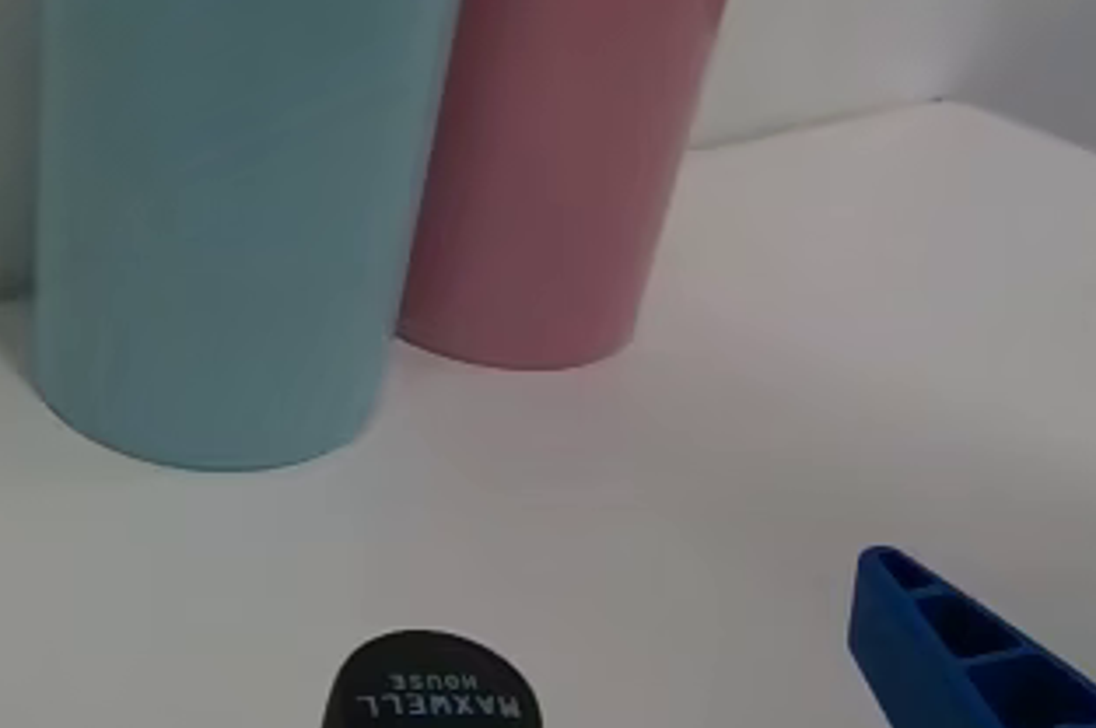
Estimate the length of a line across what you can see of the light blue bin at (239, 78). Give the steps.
Real span ≈ 14.0 cm
Edge pixels: (45, 123), (424, 163)
Span in the image = √((424 - 45)² + (163 - 123)²) = 381 px
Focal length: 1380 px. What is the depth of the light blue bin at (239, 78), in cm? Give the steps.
Depth = focal length · real span / span in the image = 1380 · 14.0 / 381 = 50.7 cm
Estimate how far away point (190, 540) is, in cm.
49.6
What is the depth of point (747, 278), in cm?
75.6
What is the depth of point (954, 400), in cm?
65.5
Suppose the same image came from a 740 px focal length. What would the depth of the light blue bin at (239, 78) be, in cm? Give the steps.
Depth = focal length · real span / span in the image = 740 · 14.0 / 381 = 27.2 cm
